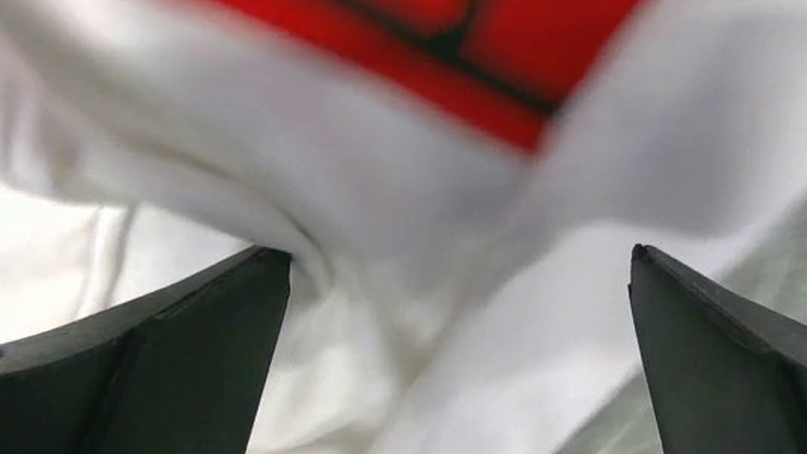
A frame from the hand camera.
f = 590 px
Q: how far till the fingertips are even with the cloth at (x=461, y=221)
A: 0.014 metres
